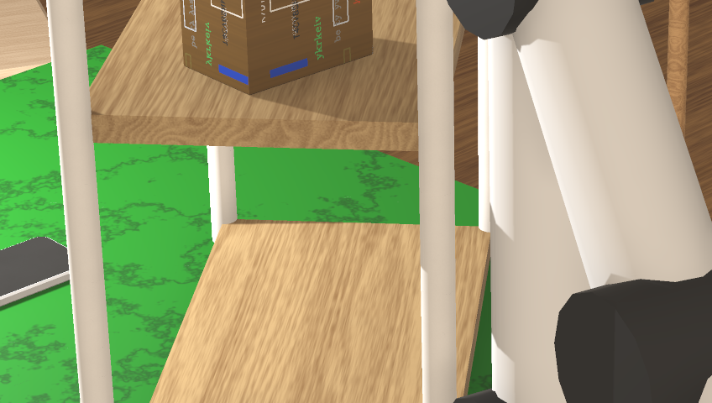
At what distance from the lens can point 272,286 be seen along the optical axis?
1.805 meters

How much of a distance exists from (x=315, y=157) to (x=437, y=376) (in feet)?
2.116

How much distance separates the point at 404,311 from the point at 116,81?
0.388 m

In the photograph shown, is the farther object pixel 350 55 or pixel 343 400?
pixel 343 400

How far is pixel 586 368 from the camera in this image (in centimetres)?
119.1

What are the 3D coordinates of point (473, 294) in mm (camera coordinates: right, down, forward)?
(88, 69, 1786)

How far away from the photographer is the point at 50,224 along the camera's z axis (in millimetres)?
1957

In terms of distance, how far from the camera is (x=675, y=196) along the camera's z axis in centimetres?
119.6

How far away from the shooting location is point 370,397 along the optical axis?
5.409 feet

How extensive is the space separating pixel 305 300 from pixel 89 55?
1.963ft

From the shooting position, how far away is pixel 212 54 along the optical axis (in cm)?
144.8

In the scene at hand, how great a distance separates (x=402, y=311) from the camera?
1.764 m

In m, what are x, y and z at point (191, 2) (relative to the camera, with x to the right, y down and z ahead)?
(-0.099, -0.120, 1.449)

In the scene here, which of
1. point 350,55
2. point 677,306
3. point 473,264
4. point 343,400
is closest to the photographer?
point 677,306

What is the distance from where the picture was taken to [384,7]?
156.2cm

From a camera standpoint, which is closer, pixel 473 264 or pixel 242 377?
pixel 242 377

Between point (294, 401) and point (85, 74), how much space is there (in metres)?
0.347

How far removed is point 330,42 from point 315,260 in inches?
16.15

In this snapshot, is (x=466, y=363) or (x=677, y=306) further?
(x=466, y=363)

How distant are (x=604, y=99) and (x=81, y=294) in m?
0.390

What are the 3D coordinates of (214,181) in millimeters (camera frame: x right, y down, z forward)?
(-111, -16, 1893)

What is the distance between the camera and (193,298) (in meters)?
1.791

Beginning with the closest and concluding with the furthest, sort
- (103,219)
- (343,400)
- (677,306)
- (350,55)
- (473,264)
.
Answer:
(677,306)
(350,55)
(343,400)
(473,264)
(103,219)
